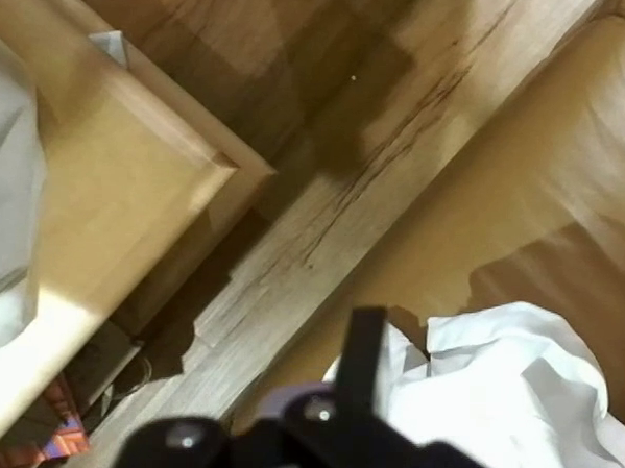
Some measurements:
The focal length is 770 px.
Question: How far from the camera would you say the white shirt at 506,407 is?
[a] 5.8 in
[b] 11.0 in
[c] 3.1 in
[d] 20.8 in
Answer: d

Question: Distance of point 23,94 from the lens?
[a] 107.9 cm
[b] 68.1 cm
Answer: b

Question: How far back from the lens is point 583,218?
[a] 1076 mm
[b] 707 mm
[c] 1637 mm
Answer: b

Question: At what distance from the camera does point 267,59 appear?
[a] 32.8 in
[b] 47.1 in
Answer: b

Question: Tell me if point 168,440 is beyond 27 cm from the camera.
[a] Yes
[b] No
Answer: b

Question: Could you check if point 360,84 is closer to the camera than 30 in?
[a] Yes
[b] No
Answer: b

